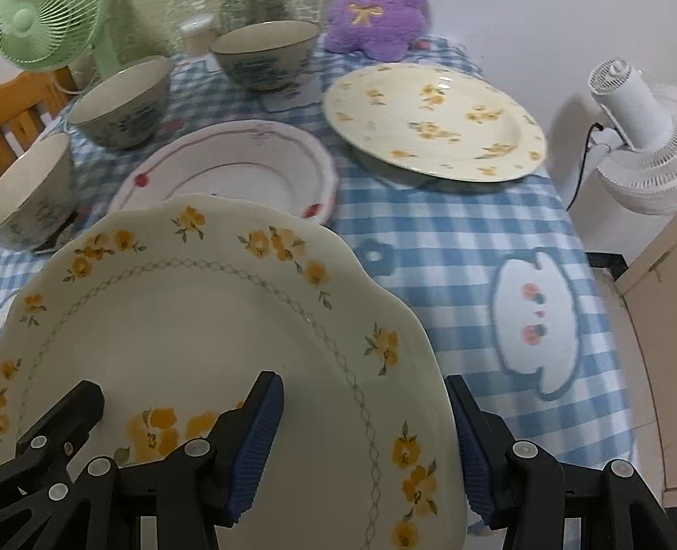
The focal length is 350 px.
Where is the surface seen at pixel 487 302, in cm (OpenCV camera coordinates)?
(9.5, 1.7, 20.7)

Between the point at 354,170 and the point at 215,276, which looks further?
the point at 354,170

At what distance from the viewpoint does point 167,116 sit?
0.35m

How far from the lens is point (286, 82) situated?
0.34 m

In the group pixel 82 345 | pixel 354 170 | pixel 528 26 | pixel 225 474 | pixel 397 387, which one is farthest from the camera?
pixel 528 26

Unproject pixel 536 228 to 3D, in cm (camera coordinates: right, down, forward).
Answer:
(15.5, -3.9, 24.1)

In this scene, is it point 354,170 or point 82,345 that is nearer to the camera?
point 82,345

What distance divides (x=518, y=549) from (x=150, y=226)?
16.7 centimetres

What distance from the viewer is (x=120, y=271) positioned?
0.459 ft

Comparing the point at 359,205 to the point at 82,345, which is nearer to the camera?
the point at 82,345

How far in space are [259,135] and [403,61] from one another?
273 mm

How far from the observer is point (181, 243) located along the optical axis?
140mm

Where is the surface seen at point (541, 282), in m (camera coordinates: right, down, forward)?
(0.141, 0.004, 0.213)

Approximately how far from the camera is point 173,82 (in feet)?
1.31

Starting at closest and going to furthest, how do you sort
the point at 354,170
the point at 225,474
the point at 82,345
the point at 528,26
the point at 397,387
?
the point at 225,474 < the point at 397,387 < the point at 82,345 < the point at 354,170 < the point at 528,26

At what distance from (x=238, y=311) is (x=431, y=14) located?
563 mm

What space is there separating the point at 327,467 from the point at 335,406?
2.3 cm

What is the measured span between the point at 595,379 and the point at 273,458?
201mm

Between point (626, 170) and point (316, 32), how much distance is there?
1.743 feet

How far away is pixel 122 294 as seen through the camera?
0.14 m

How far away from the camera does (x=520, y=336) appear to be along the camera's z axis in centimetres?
19.3

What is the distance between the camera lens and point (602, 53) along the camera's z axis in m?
0.42

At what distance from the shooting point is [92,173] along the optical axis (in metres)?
0.30
